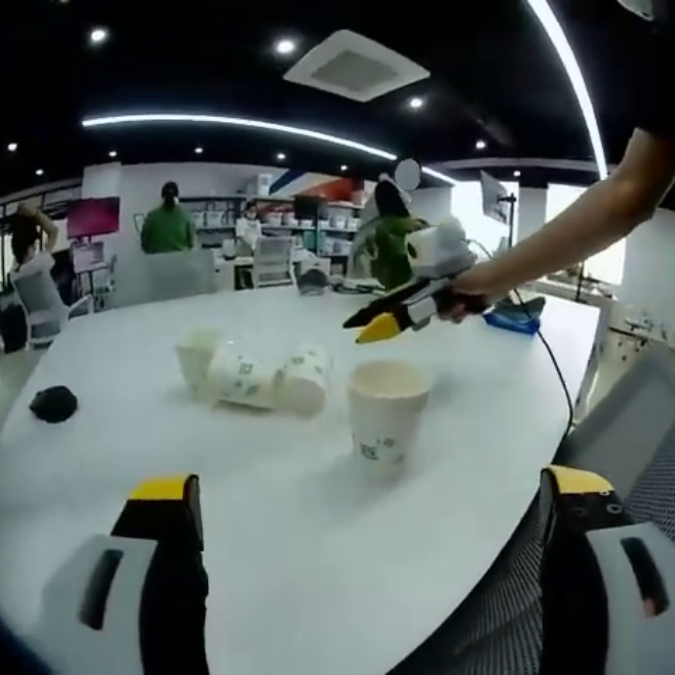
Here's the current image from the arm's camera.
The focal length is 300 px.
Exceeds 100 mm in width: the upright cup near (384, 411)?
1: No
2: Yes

1

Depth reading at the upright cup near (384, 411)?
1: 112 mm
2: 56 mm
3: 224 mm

3

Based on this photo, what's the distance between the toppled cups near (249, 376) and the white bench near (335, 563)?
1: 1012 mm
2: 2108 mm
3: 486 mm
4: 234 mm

4

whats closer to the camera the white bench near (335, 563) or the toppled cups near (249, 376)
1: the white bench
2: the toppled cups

1

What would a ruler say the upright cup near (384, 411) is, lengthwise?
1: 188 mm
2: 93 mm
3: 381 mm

2

